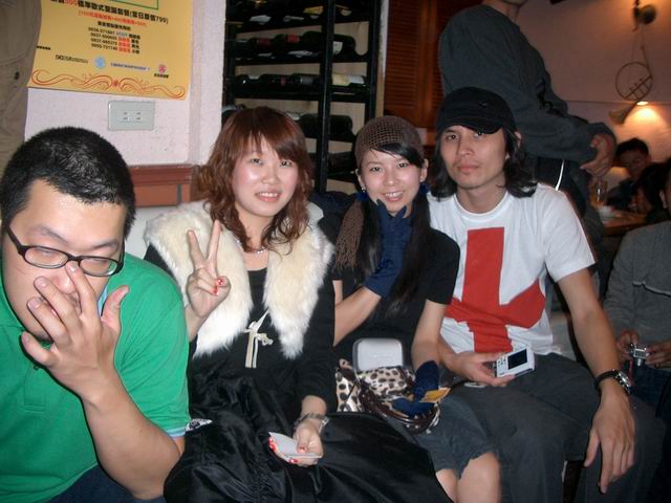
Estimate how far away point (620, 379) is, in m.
1.261
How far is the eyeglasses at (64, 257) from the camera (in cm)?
97.1
